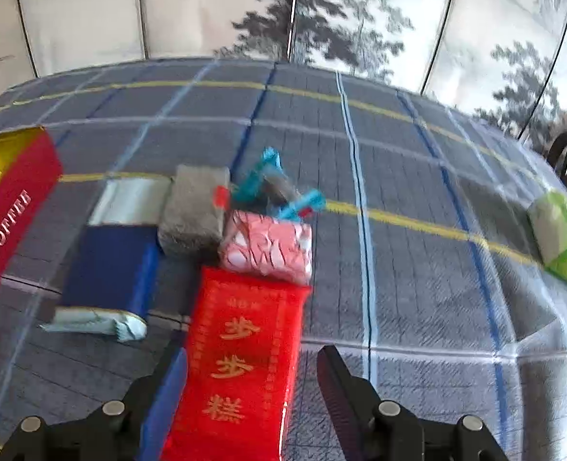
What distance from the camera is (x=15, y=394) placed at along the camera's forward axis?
9.4 cm

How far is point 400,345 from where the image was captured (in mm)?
154

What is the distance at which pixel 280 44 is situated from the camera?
805mm

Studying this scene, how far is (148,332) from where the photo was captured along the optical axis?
0.454 feet

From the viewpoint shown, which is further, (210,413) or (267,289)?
(267,289)

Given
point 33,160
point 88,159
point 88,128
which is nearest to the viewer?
point 33,160

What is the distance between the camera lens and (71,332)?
12.9 cm

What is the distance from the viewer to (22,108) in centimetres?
33.1

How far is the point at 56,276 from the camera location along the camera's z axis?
14.9cm

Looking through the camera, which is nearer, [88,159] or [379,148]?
[88,159]

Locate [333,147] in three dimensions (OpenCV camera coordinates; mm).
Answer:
(49, -81, 280)

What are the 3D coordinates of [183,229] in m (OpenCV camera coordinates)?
(-0.054, -0.001, 0.155)

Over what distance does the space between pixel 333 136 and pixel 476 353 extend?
9.31 inches

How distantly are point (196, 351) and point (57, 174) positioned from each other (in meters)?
0.215

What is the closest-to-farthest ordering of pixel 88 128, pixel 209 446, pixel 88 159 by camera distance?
1. pixel 209 446
2. pixel 88 159
3. pixel 88 128

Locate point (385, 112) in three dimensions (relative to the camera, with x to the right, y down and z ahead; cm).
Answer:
(14.2, -16.5, 37.1)

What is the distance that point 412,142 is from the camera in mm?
325

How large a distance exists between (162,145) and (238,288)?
0.569ft

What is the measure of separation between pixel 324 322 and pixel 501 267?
18.3 centimetres

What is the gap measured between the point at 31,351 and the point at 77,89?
44.0 centimetres

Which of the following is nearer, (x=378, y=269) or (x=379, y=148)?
(x=378, y=269)

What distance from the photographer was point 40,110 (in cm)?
31.6

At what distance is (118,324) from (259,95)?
0.313 meters
